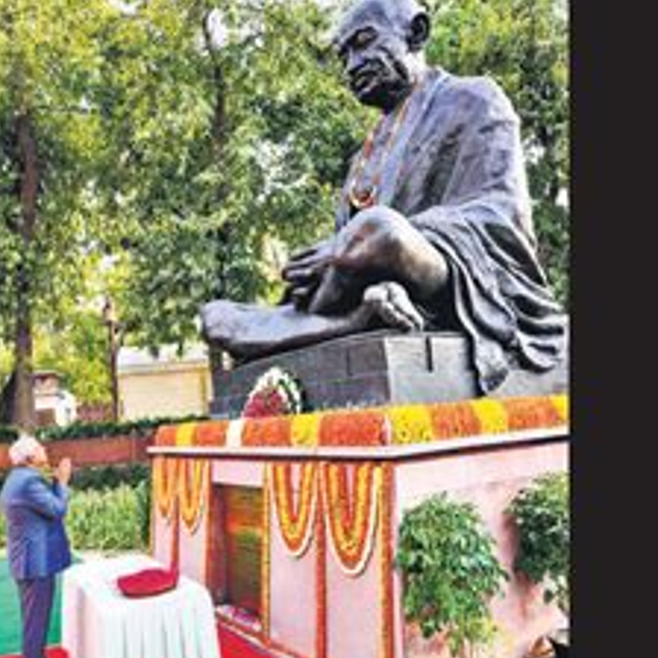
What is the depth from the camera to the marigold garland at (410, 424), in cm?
362.9
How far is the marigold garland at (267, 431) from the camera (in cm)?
457.4
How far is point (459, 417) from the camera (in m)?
3.828
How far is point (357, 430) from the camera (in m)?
3.746
